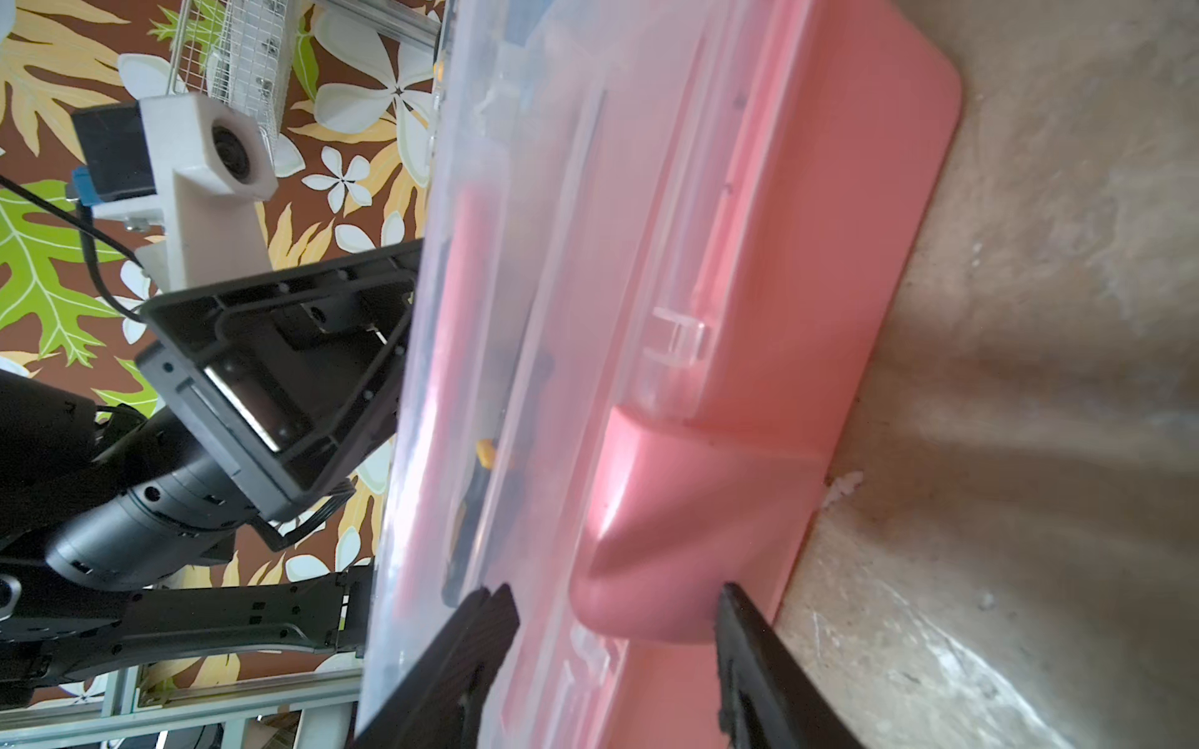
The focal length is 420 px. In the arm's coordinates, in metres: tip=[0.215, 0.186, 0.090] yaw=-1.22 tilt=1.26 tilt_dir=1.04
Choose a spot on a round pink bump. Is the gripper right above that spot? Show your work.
Round pink bump: at (661, 519)
Going straight down, the gripper lands at: (628, 611)
Error right in the picture ≈ 0.013 m
Error up in the picture ≈ 0.019 m
Picture right, in the arm's axes = (cos(yaw), sin(yaw)) = (cos(-1.22), sin(-1.22)) = (0.344, -0.939)
Picture up, in the arm's axes = (-sin(yaw), cos(yaw)) = (0.939, 0.344)
Move = error right × picture right + error up × picture up = 0.013 × (0.344, -0.939) + 0.019 × (0.939, 0.344) = (0.022, -0.006) m
Target = tip + move = (0.215, 0.186) + (0.022, -0.006) = (0.237, 0.180) m
Distance to move = √(0.022² + (-0.006)²) = 0.023 m
Lined up (within 0.02 m)? 0.023 ≥ 0.02, so no
